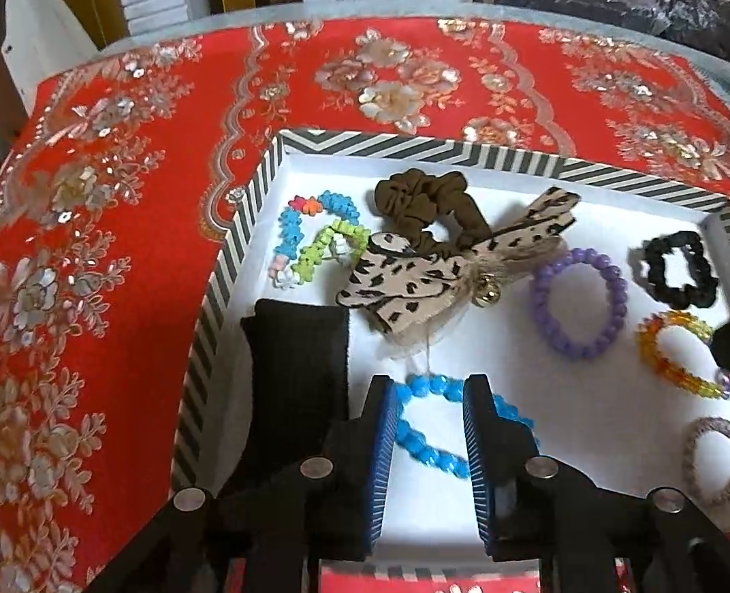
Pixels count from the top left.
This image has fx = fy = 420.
the red embroidered cloth near (90,231) distance to camera	26.3 cm
sensor-to-point at (239,70) distance	35.7 cm
the brown scrunchie near (417,199) compared to the leopard bow near (432,261), nearer	the leopard bow
viewer distance to the black scrunchie near (676,261)	23.3 cm
the point at (437,199)/the point at (393,246) farther from lens	the point at (437,199)
